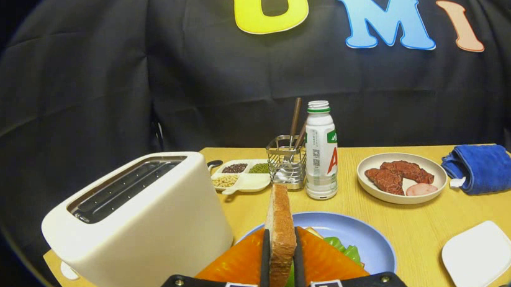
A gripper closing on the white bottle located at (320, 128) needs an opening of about 5.3 cm.
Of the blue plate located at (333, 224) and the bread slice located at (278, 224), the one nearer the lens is the bread slice.
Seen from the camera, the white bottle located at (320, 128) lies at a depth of 32.7 cm.
